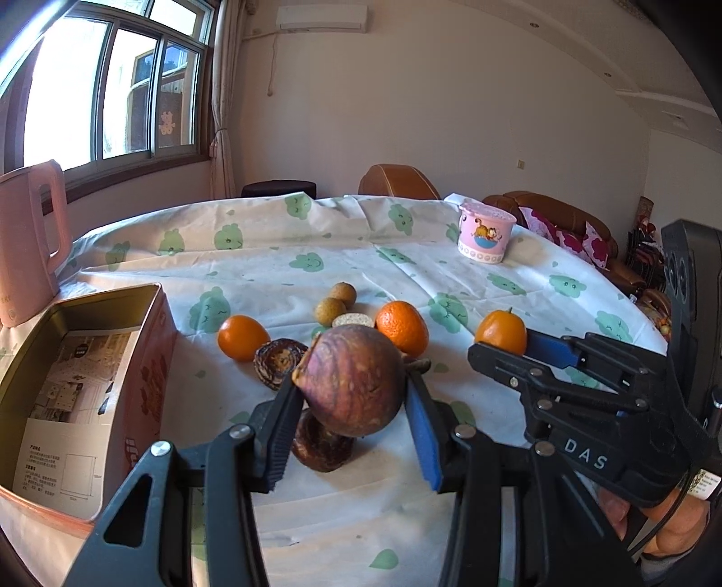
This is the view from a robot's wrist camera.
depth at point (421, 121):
2.00 meters
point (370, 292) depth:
0.30 meters
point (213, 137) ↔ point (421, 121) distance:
1.80 meters
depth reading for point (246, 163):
2.15 meters
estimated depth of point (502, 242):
0.40 meters
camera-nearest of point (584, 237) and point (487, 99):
point (487, 99)
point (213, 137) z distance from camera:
1.74 meters
